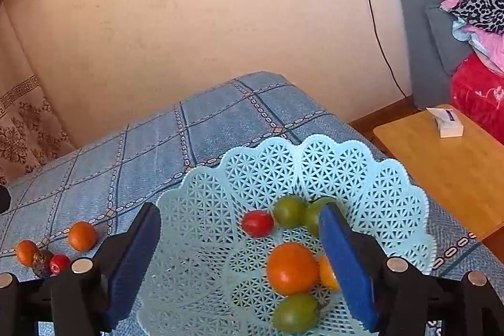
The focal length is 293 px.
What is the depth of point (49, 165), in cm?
57.6
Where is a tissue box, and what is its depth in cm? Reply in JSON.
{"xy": [448, 122], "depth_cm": 82.3}
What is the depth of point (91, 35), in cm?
103.1
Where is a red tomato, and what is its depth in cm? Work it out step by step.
Position in the image: (257, 222)
Opposite edges: (247, 233), (268, 213)
Size in pixels = √((268 - 247)² + (233 - 213)²) = 29 px
True size ≈ 2.5 cm
Depth = focal length × true size / size in pixels = 293 × 2.5 / 29 = 25.3 cm
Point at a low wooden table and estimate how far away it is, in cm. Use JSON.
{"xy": [464, 174], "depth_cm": 67.3}
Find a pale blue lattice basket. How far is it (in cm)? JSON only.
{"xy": [288, 155], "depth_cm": 27.6}
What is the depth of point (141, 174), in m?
0.41
